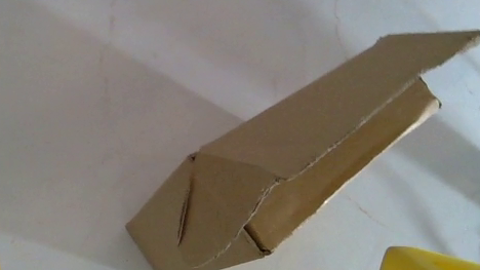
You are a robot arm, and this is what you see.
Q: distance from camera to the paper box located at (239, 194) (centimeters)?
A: 13.9 cm
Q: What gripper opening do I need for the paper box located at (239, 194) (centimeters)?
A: 4.6 cm
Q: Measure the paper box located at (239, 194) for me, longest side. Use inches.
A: 9.1 in
